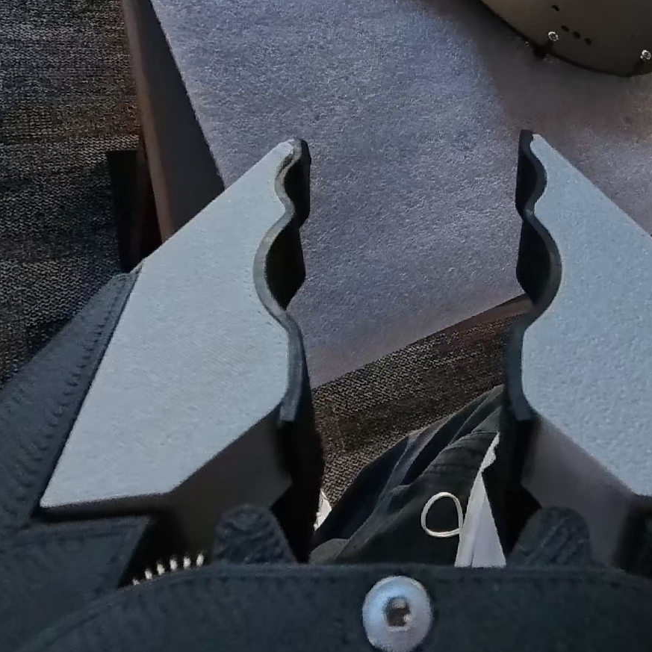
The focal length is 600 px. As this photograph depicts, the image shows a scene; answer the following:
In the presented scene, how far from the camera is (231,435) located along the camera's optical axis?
75mm

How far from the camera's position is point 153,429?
7.8 centimetres

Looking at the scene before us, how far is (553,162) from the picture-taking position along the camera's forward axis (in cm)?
11.0

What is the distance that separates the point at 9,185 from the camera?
1.214 m

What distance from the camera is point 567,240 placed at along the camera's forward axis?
93 millimetres

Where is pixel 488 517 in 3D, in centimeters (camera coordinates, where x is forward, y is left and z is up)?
(27.9, -7.4, -8.0)

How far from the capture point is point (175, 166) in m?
0.190

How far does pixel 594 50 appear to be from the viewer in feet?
0.811

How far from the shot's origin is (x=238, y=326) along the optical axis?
8.8 centimetres

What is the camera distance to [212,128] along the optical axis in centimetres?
19.2
